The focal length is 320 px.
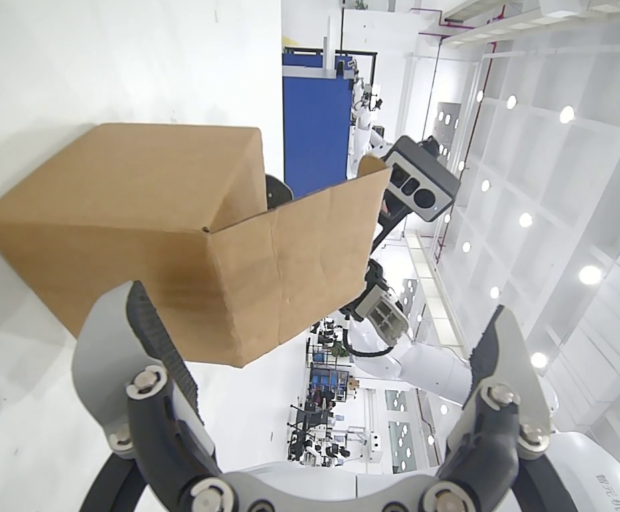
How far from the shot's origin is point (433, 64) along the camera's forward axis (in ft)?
21.421

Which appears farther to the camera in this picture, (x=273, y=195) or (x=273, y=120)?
(x=273, y=120)

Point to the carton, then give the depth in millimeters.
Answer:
(130, 241), 105 millimeters

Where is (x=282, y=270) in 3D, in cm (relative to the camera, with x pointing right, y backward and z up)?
(-1.1, -13.1, -0.6)

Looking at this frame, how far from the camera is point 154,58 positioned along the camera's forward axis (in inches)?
8.26

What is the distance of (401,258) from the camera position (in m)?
7.243

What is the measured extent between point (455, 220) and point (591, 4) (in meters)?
4.144

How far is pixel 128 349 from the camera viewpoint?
0.083m

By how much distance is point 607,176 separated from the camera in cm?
412.5

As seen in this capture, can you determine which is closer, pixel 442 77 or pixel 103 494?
pixel 103 494

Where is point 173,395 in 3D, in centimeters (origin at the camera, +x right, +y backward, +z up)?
(-3.4, -7.7, -3.4)

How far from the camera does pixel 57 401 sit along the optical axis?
136 millimetres

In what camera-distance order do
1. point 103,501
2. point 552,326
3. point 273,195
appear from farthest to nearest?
point 552,326 > point 273,195 > point 103,501

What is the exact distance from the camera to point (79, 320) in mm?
137

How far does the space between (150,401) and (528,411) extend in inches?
3.72

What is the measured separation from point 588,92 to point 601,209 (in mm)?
1815

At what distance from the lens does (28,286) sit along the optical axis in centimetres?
12.5

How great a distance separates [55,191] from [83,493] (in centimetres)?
14.8
